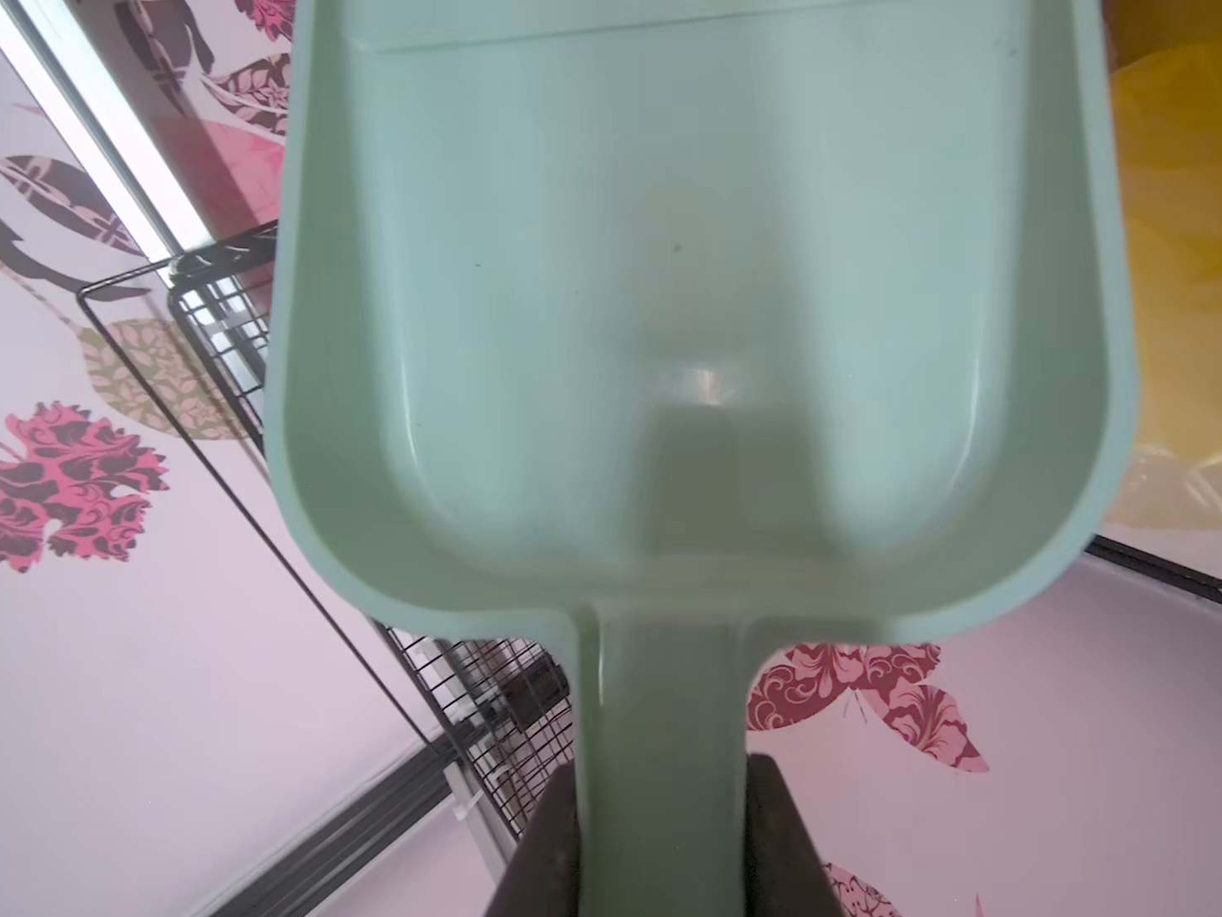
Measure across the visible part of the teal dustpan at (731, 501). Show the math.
True size: about 12.7 cm
Edge pixels: (280, 501), (1110, 501)
Apparent size = 1110 - 280 = 830 px
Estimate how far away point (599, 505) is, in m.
0.122
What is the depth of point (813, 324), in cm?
11.8
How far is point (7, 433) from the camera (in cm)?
28.2
